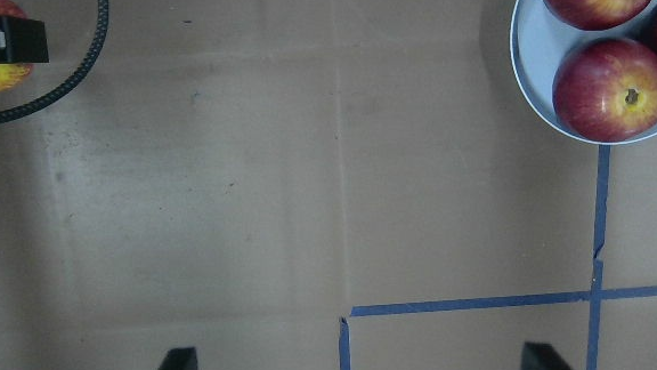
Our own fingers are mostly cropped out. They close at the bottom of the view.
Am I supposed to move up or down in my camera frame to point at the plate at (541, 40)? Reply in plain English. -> Up, toward the plate.
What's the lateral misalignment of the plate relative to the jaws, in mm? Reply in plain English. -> Something like 173 mm right.
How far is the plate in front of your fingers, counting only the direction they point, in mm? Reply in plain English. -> 290 mm.
